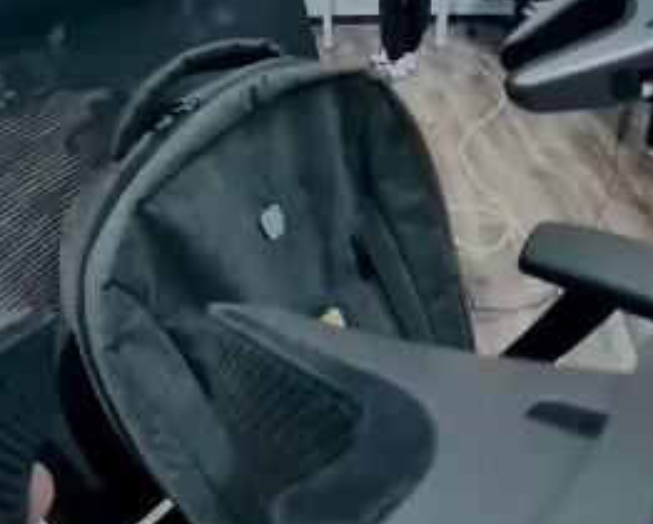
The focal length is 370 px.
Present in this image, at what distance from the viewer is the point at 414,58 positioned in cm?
215.7

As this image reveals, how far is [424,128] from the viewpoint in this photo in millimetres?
1804

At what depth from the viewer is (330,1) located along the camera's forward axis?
7.959ft

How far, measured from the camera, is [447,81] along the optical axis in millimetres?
2122

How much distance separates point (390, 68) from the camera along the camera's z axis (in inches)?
81.30

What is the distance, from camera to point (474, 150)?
1.709 meters

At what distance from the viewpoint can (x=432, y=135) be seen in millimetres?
1768

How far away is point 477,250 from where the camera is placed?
1.361 meters
